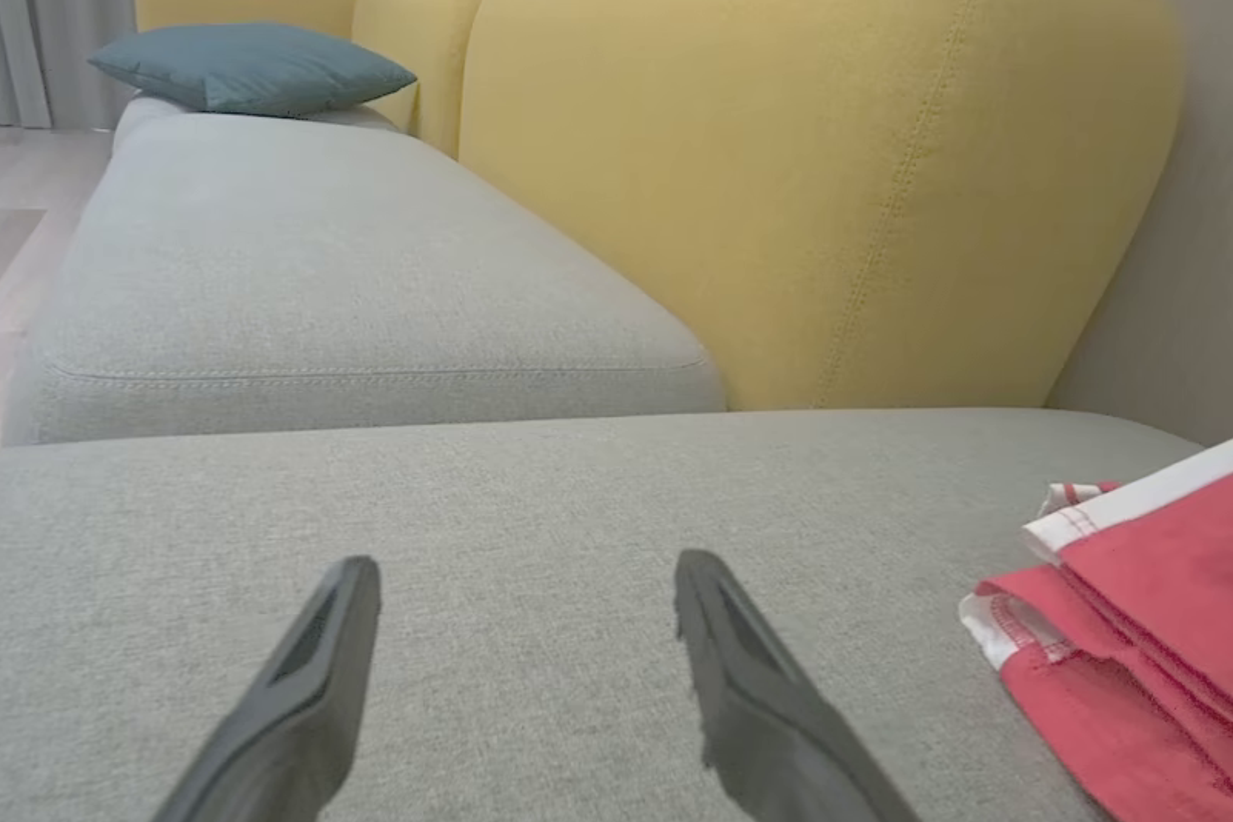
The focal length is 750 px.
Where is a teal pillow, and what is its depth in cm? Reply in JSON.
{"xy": [223, 68], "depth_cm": 136.9}
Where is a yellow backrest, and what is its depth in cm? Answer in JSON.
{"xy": [839, 122], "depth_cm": 57.0}
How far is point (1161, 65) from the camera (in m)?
0.551
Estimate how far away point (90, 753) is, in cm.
19.1
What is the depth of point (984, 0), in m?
0.502
